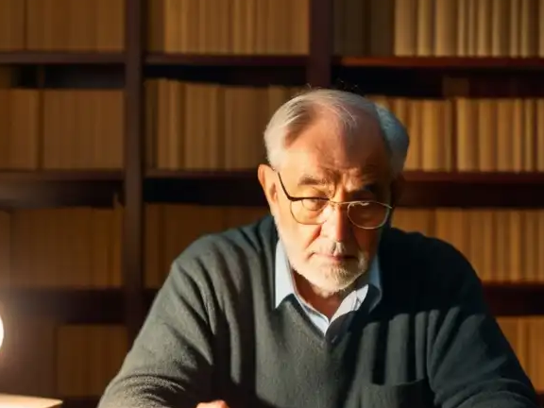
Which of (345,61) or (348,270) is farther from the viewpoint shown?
(345,61)

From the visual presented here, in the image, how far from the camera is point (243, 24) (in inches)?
125

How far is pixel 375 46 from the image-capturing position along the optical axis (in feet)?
10.4

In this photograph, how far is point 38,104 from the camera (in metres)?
3.20

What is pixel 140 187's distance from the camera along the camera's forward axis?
125 inches

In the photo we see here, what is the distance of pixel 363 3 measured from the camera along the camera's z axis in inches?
125

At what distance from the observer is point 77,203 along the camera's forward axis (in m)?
3.45

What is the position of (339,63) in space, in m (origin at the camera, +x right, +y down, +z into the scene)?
(0.19, -0.40, 3.16)

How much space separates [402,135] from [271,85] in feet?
5.16

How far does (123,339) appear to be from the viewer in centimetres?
321

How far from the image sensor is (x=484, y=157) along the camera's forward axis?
315 cm

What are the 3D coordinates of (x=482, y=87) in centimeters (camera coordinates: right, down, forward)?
(65, -36, 340)

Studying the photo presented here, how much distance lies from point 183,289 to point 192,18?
154 cm

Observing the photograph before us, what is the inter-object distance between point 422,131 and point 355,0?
0.42 metres

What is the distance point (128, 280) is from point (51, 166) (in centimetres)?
40

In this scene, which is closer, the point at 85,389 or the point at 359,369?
the point at 359,369

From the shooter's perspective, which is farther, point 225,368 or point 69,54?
point 69,54

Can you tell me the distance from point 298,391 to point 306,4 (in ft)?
5.39

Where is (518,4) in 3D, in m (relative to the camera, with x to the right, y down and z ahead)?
(0.70, -0.57, 3.14)

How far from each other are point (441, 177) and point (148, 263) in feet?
2.89

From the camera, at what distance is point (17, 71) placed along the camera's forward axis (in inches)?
131
